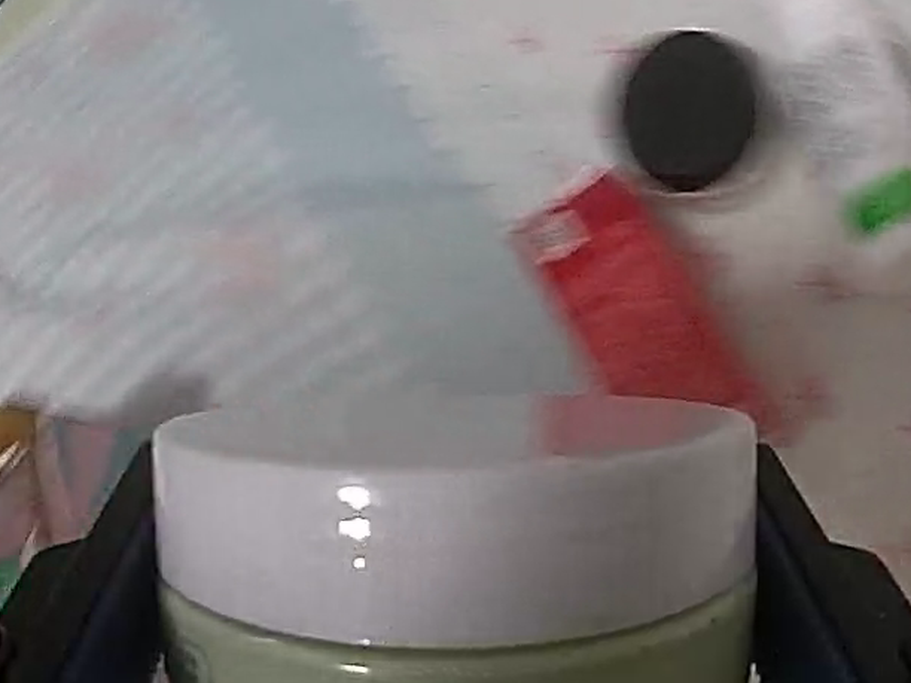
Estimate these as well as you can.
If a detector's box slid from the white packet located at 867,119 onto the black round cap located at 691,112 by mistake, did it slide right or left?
left

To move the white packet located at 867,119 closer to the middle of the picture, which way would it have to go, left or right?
left

